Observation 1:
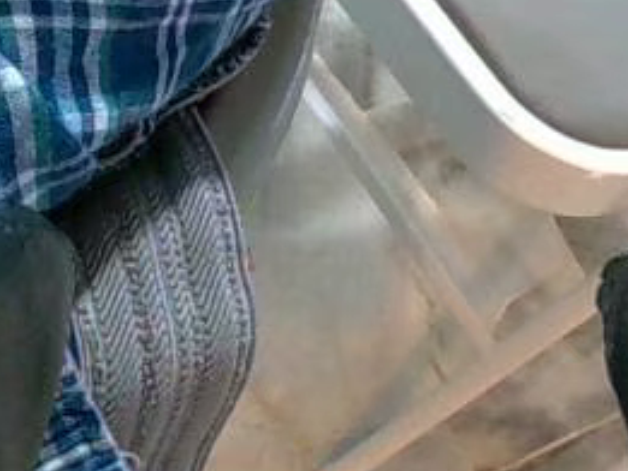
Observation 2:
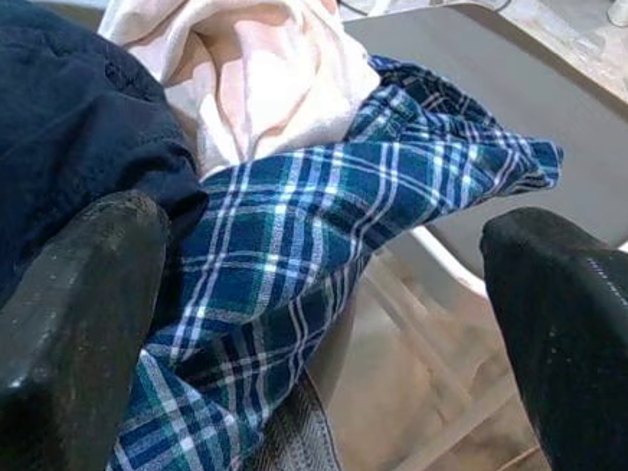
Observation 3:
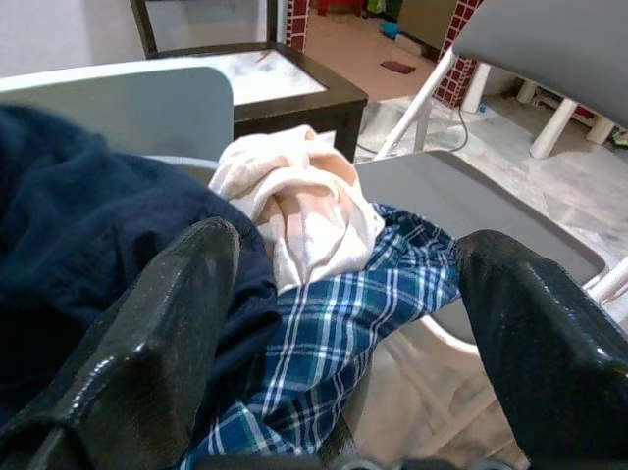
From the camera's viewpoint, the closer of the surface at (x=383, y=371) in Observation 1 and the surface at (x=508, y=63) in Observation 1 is the surface at (x=508, y=63) in Observation 1.
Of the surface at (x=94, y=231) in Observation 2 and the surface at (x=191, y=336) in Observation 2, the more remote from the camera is the surface at (x=191, y=336) in Observation 2.
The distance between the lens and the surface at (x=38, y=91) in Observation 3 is 0.32 metres.
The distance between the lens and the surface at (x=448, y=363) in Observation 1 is 0.82 metres.
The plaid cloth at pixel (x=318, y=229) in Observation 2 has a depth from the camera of 0.15 metres.
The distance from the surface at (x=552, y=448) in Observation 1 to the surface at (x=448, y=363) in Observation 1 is 0.11 metres.
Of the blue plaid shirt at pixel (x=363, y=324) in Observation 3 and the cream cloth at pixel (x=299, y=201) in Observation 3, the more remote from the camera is the cream cloth.
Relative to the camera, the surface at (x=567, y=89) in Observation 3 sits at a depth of 0.56 metres.
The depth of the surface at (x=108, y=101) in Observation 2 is 0.14 metres.
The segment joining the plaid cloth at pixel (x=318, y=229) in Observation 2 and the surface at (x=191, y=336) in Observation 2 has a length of 0.04 metres.
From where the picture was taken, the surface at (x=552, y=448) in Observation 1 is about 0.81 metres away.
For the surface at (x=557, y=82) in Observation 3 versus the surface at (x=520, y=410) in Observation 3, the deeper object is the surface at (x=557, y=82) in Observation 3.
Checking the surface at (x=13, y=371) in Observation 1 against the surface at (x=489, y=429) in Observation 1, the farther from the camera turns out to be the surface at (x=489, y=429) in Observation 1.
